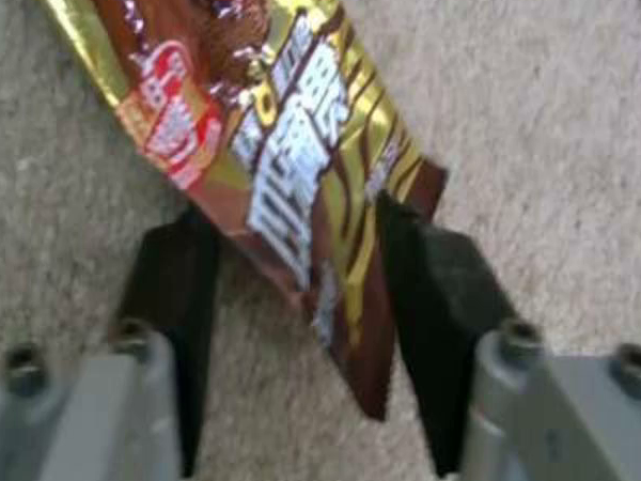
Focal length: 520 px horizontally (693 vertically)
What's the depth to the surface at (141,310) in centimeters?
9.0 cm
Quick one: depth of the surface at (170,291) in centimeters?
9.6 cm
Estimate how far from the lens the surface at (192,313) is. Measure in centimeters.
9.4 cm
Please determine whether the surface at (156,422) is closer to the camera than the surface at (51,217).
Yes
Can you tell how far the surface at (531,375) is from the camera in centimeters?
8.4 cm
